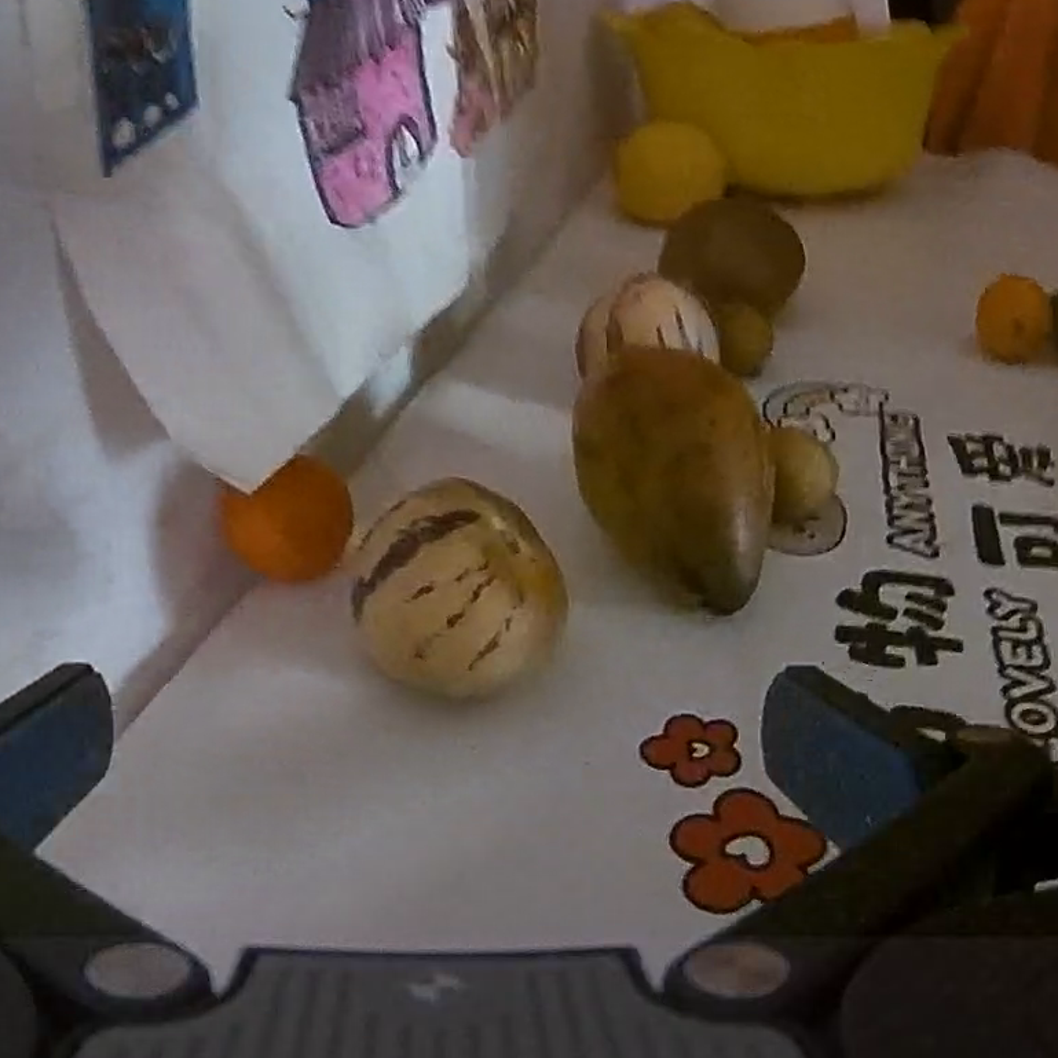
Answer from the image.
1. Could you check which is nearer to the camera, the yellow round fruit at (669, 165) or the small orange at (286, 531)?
The small orange is closer.
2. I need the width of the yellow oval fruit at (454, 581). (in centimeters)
The yellow oval fruit at (454, 581): about 4.5 cm.
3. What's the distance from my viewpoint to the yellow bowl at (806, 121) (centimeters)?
51.2 cm, roughly.
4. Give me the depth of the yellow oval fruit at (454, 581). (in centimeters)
The yellow oval fruit at (454, 581) sits about 20.9 cm away.
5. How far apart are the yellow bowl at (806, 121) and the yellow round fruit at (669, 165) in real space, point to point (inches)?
Just about 3.3 in.
